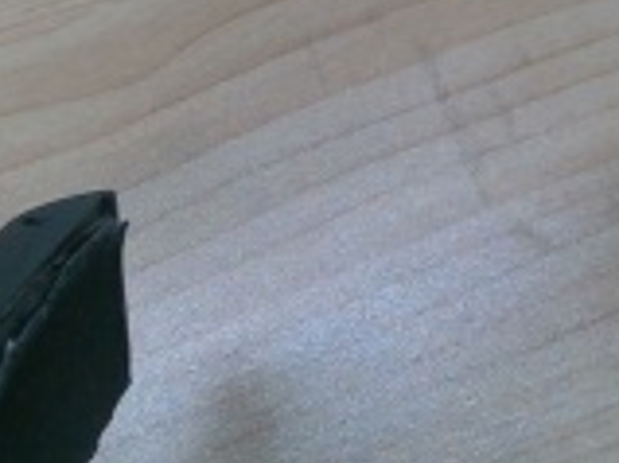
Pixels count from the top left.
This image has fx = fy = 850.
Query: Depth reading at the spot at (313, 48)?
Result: 0.154 meters
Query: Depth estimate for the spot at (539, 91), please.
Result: 0.146 meters
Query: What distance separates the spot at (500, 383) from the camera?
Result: 0.131 meters
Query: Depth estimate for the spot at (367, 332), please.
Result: 0.135 meters
